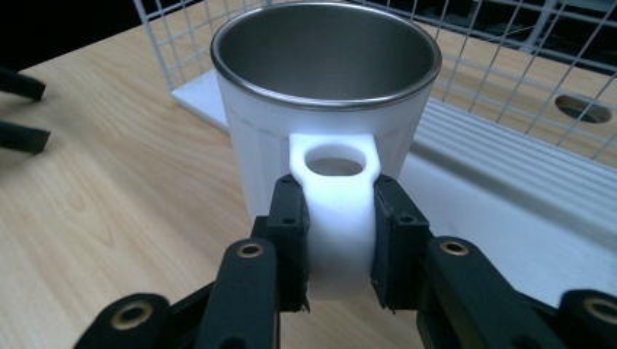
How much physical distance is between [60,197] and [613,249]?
1.332 ft

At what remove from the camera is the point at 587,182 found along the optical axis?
24.1 cm

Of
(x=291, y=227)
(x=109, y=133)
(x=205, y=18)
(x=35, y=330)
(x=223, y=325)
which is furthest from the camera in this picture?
(x=205, y=18)

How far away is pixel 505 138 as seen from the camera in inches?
10.78

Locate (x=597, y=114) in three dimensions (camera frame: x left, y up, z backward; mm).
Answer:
(-294, 61, -319)

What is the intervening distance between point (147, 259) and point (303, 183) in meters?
0.184

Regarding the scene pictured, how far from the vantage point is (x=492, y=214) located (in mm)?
223

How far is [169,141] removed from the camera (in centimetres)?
30.1

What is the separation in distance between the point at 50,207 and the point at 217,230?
14.0 centimetres

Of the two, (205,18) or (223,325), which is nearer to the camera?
(223,325)

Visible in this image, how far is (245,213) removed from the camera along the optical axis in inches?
9.67

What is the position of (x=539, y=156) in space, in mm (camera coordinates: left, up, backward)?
(-191, 15, -260)

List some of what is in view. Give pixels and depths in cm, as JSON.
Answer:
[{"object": "white mug", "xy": [328, 115], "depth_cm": 9.4}]

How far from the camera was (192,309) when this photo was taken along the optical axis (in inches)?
2.49

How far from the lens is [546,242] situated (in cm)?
20.8

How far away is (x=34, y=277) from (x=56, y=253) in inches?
0.71

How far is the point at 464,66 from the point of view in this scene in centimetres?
38.1

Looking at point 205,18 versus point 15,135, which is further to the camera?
point 205,18
